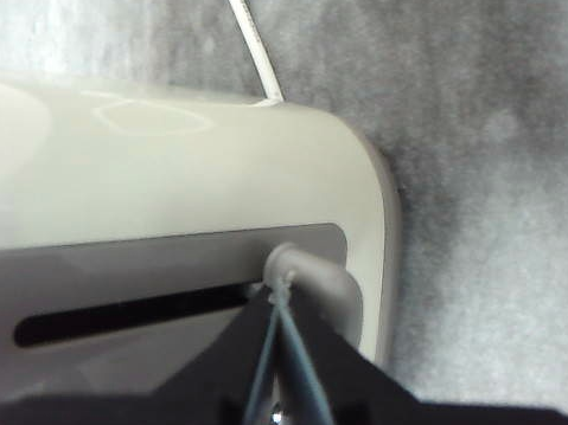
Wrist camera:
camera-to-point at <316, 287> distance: 14 centimetres
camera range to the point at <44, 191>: 12 centimetres
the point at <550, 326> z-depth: 17 centimetres
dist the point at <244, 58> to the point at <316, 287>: 18 centimetres
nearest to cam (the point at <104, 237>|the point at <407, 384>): the point at <104, 237>
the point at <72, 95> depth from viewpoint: 14 centimetres
